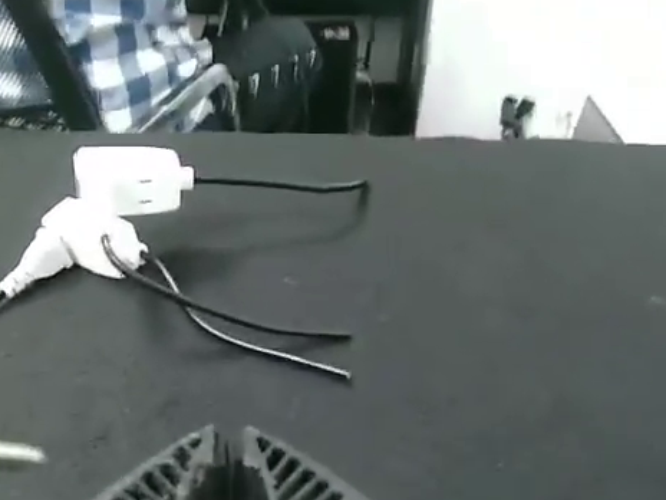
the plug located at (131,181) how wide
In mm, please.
33 millimeters
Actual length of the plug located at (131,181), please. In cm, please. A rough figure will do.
6 centimeters
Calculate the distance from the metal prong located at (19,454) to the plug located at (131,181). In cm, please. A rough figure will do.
14 centimeters
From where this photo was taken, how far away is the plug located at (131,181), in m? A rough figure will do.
0.32 meters
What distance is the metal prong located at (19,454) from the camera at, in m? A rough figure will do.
0.26 meters
